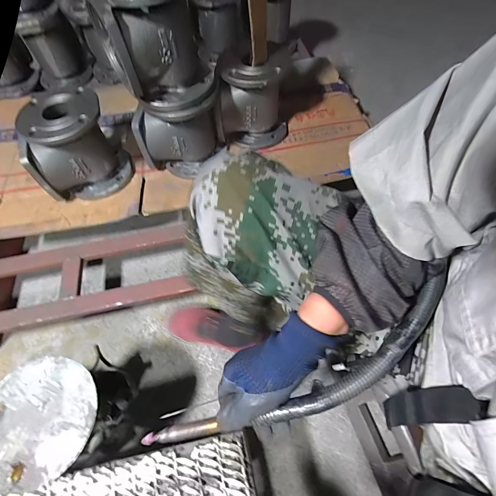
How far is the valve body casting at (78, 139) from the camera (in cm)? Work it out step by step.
Endpoints: (42, 94), (100, 198)
Real size ≈ 28.4 cm
Apparent size = √((100 − 42)² + (198 − 94)²) = 119 px
Focal length ≈ 300 px
Distance = focal length × real size / apparent size = 300 × 28.4 / 119 = 71.6 cm
